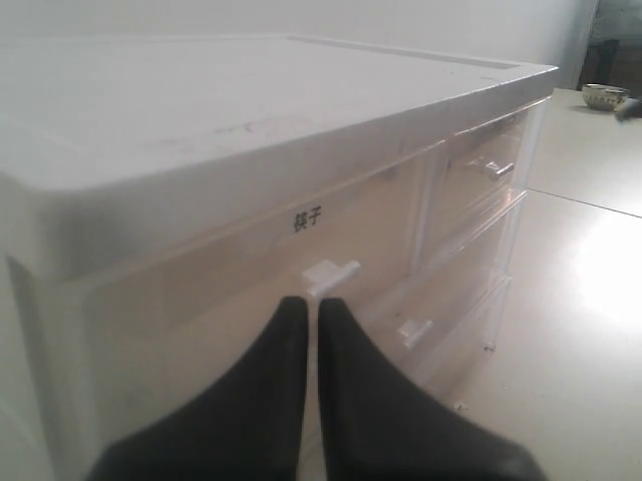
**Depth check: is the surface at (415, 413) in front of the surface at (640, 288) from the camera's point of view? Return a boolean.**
true

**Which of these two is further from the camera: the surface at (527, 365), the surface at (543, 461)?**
the surface at (527, 365)

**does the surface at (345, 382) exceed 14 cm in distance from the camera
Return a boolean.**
false

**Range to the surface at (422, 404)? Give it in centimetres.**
roughly 6.7 cm

